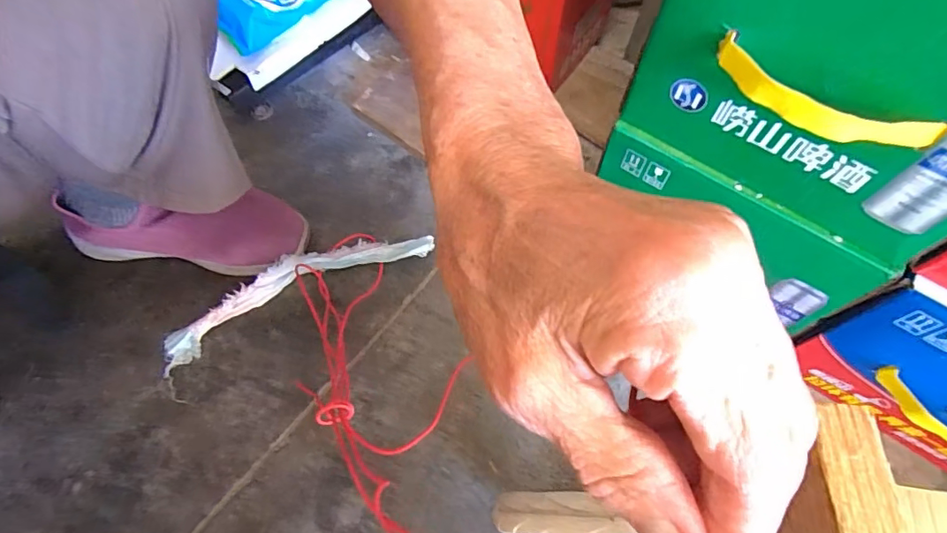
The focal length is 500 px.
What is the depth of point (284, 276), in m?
0.485
